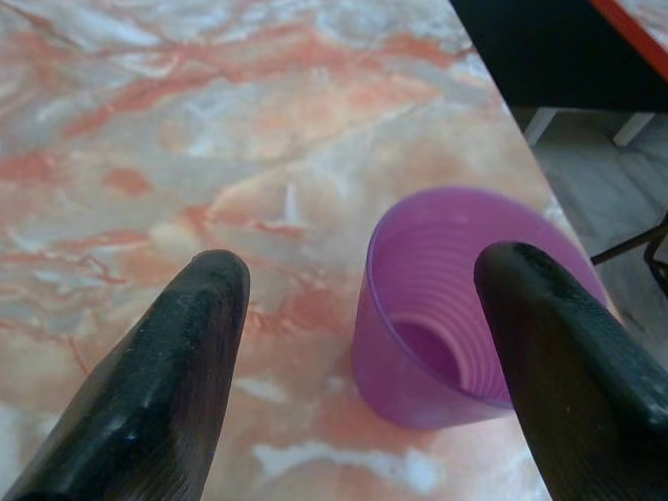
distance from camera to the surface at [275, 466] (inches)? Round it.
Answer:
7 in
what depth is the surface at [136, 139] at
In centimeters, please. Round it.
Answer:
26 cm
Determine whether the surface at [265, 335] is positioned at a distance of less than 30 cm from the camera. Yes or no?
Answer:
yes
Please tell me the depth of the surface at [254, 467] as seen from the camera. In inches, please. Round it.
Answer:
7 in
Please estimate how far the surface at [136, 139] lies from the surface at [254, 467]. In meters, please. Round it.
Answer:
0.20 m
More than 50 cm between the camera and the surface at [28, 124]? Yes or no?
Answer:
no
